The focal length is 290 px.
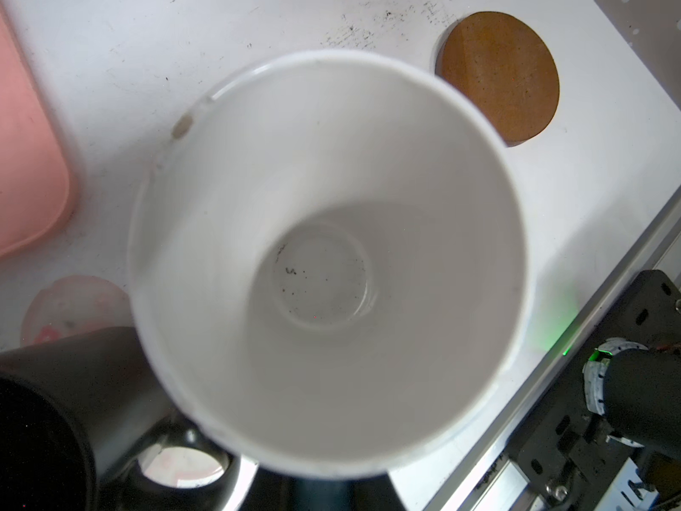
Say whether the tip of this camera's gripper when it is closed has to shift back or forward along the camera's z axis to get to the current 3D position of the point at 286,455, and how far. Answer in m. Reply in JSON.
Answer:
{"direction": "back", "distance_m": 0.037}

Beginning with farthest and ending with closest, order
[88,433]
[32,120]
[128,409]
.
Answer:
1. [32,120]
2. [128,409]
3. [88,433]

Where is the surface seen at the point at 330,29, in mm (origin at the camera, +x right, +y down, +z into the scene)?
(-9, -172, 230)

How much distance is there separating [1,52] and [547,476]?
1.535 feet

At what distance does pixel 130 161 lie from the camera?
186 millimetres

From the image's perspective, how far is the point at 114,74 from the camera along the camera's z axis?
0.621ft

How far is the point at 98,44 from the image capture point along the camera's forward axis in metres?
0.19

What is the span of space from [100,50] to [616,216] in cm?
43.5

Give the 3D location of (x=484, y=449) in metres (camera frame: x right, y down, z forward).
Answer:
(0.105, 0.134, 0.224)

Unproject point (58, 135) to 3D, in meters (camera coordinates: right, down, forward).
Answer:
(-0.191, -0.076, 0.177)

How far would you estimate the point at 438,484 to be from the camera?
0.21 meters

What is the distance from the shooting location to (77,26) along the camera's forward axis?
186 millimetres

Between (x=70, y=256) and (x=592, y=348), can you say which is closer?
(x=70, y=256)

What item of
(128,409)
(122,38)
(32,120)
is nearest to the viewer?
(128,409)

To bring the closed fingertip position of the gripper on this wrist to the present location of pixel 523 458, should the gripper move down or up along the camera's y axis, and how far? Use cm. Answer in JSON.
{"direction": "down", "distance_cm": 8.7}

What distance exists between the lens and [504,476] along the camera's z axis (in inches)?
8.85

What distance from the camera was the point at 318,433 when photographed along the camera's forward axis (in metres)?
0.07

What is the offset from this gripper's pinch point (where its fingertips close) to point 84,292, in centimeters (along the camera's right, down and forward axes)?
(-15.7, -2.7, 7.8)

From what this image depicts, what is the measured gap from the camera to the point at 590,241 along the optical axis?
0.871ft

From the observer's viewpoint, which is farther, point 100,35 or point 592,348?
point 592,348

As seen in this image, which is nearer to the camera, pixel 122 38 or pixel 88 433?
pixel 88 433

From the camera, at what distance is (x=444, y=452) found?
218 millimetres

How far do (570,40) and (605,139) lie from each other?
94 mm

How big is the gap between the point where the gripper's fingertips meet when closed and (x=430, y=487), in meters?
0.17

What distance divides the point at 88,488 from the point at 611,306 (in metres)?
0.35

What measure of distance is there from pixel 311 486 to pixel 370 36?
280 mm

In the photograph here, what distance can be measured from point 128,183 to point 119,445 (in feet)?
0.51
